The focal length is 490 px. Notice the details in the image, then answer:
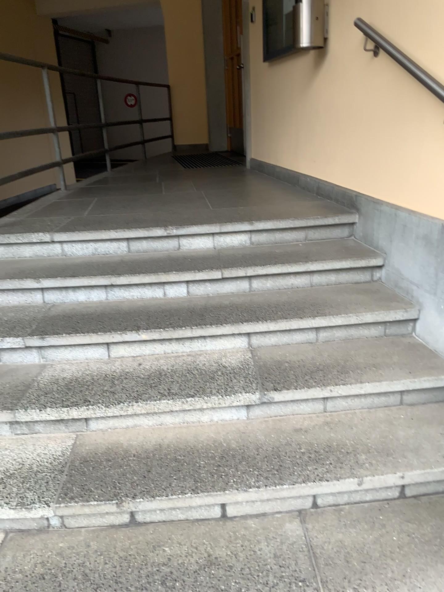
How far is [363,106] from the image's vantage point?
8.25 ft

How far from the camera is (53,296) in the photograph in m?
2.39

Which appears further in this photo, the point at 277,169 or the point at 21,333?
the point at 277,169

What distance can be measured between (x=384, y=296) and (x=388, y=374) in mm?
463

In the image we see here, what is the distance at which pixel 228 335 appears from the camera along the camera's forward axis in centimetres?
214

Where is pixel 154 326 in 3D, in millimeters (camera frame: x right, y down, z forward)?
(-287, 159, 2135)

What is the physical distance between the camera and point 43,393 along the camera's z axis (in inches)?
75.4

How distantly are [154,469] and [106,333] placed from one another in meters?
0.66

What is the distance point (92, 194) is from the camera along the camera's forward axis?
354cm

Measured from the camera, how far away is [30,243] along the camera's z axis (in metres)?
2.63

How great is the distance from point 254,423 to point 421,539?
658 millimetres

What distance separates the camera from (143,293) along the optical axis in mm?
2371

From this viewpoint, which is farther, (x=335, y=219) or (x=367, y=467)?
(x=335, y=219)

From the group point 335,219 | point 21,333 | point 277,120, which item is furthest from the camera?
point 277,120

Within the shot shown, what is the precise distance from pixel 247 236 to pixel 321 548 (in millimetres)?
1540

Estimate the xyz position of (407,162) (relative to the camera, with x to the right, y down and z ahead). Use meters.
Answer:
(0.82, -0.56, 2.16)

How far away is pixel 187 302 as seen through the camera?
230cm

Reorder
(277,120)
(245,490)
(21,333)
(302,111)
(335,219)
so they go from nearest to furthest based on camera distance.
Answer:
(245,490), (21,333), (335,219), (302,111), (277,120)

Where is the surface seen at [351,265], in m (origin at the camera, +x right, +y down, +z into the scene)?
(0.63, -0.11, 2.35)

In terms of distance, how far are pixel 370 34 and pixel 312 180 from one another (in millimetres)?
1137

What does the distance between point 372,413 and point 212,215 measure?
1.38m

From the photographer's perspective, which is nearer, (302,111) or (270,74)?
(302,111)

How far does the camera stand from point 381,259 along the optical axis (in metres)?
2.39
